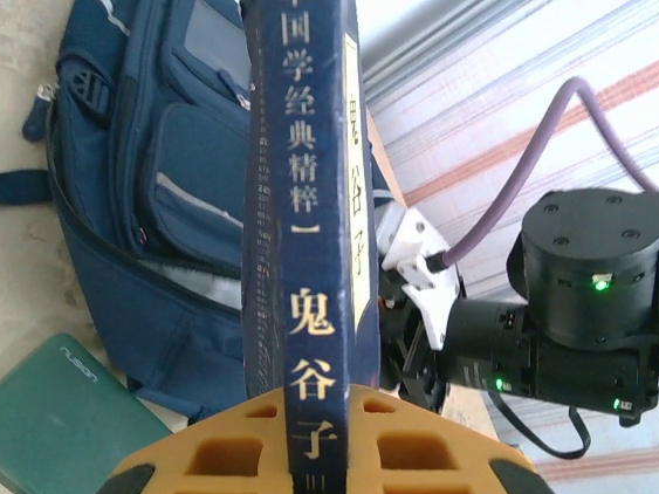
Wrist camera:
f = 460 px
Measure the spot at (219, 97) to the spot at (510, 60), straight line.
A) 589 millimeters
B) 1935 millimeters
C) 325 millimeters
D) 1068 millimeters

A) 589 millimeters

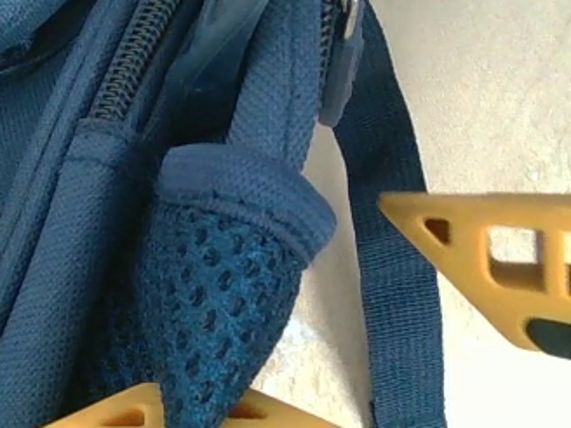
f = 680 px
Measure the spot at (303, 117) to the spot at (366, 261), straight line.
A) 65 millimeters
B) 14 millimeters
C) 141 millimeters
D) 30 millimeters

C) 141 millimeters

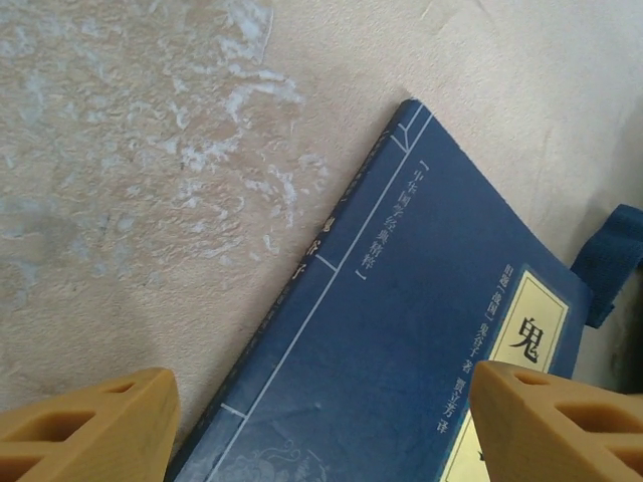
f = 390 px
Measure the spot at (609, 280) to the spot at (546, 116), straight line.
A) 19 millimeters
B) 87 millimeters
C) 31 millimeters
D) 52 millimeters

B) 87 millimeters

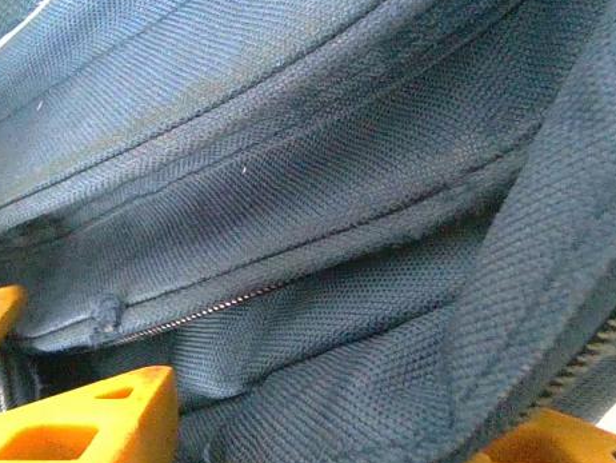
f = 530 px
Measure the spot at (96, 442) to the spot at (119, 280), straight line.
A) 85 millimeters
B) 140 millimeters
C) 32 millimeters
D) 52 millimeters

D) 52 millimeters

